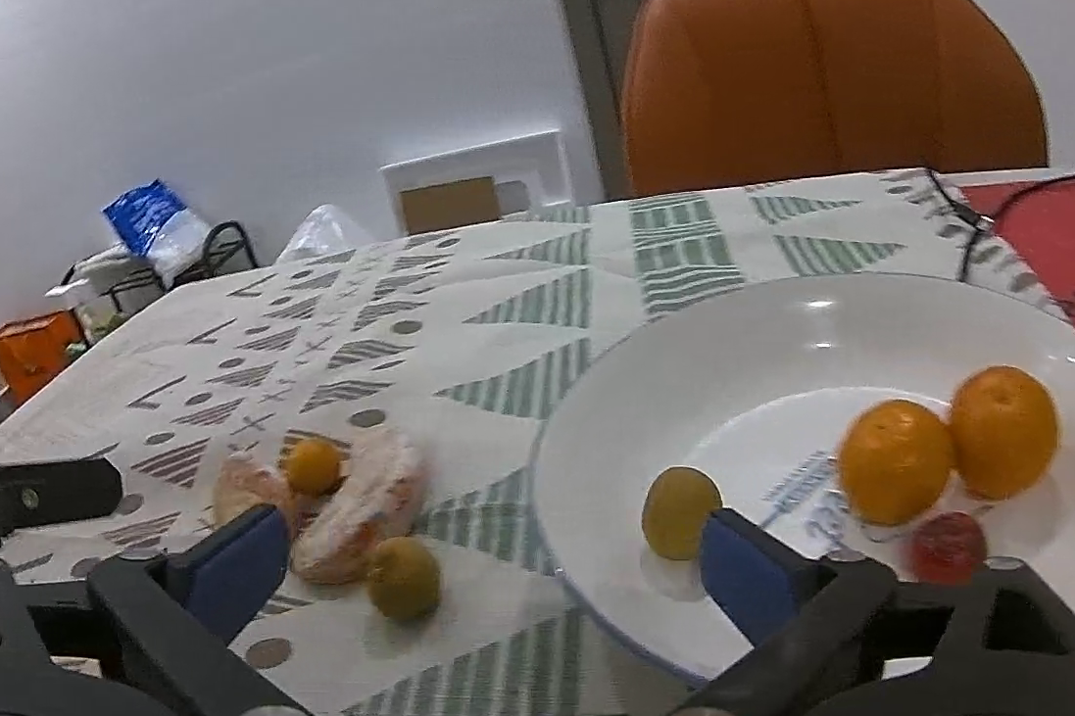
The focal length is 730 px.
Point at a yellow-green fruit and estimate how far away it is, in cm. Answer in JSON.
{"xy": [678, 504], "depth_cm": 20.7}
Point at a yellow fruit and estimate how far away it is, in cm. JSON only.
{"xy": [897, 452], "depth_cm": 19.2}
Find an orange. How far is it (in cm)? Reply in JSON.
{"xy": [314, 464], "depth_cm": 30.6}
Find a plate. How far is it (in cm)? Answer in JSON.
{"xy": [750, 385], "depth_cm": 27.6}
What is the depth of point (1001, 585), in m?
0.07
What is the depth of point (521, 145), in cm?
171.5
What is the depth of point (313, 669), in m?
0.22
